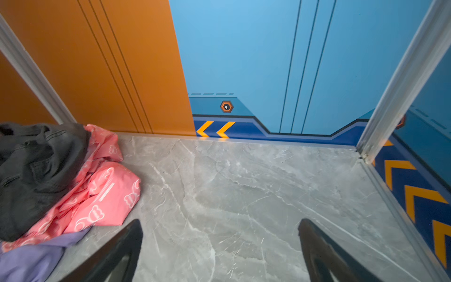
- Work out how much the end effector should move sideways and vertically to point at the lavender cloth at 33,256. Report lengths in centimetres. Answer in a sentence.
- The lateral and vertical move bringing the gripper in line with the lavender cloth at 33,256 is 35.4 cm left and 23.8 cm down.
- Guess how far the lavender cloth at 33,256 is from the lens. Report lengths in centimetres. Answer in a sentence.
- The z-distance from the camera to the lavender cloth at 33,256 is 30.0 cm.
